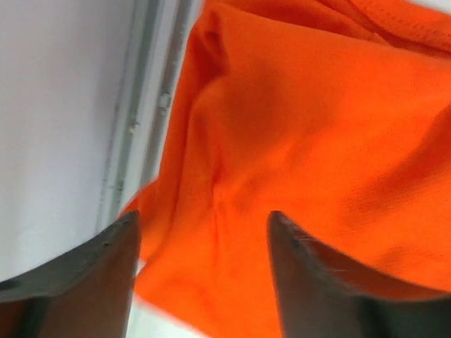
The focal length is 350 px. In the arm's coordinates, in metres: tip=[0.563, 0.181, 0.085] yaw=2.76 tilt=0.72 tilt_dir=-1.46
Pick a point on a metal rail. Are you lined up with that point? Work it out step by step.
Metal rail: pixel (141, 98)
Going straight down, the gripper lands at: (243, 183)
Offset right in the image ≈ -0.077 m
Offset up in the image ≈ 0.045 m
Image right, in the arm's axes = (cos(yaw), sin(yaw)) = (cos(2.76), sin(2.76)) = (-0.928, 0.372)
Image up, in the arm's axes = (-sin(yaw), cos(yaw)) = (-0.372, -0.928)
Move = offset right * image right + offset up * image up = -0.077 * (-0.928, 0.372) + 0.045 * (-0.372, -0.928) = (0.055, -0.070) m
Target = tip + move = (0.563, 0.181) + (0.055, -0.070) = (0.618, 0.111) m
Distance to move = sqrt(0.055^2 + (-0.070)^2) = 0.089 m
Lined up (within 0.02 m)? 0.089 >= 0.02, so no
